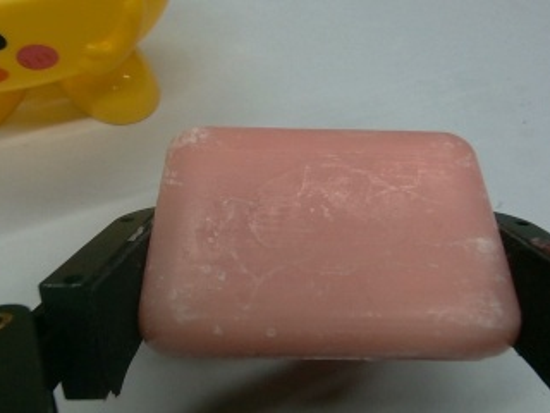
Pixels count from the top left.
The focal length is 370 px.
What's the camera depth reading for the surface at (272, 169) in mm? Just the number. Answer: 81
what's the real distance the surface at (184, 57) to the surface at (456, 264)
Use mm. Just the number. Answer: 141
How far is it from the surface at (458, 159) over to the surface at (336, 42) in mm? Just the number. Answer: 114
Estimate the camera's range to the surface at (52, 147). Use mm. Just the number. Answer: 137
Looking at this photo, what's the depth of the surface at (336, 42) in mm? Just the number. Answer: 175
